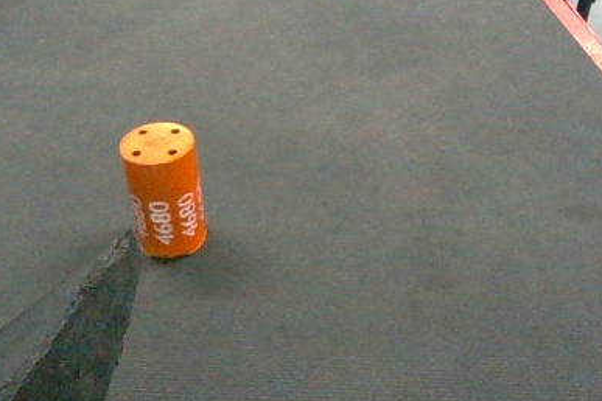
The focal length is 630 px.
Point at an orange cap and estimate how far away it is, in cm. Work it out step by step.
Location: (164, 190)
Opposite edges: (153, 123), (174, 259)
Apparent span = √((174 - 153)² + (259 - 123)²) = 138 px
Physical span ≈ 8.8 cm
Depth = focal length × physical span / apparent span = 630 × 8.8 / 138 = 40.2 cm
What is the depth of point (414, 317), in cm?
37.0
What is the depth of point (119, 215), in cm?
44.2
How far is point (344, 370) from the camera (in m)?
0.340
